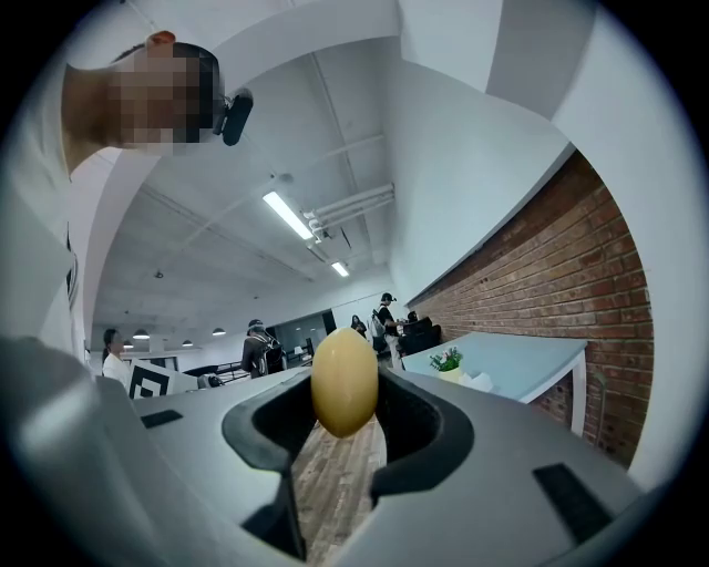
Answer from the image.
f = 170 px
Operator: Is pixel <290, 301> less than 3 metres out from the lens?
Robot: No.
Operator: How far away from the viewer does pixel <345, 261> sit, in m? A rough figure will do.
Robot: About 4.5 metres.
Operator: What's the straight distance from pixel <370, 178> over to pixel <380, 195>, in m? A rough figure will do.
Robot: Around 0.3 metres, point to point.
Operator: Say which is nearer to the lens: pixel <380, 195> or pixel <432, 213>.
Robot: It's pixel <432, 213>.
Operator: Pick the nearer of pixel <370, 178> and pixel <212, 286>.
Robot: Closer: pixel <370, 178>
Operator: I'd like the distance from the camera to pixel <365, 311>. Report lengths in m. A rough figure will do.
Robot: It's 5.4 metres away.
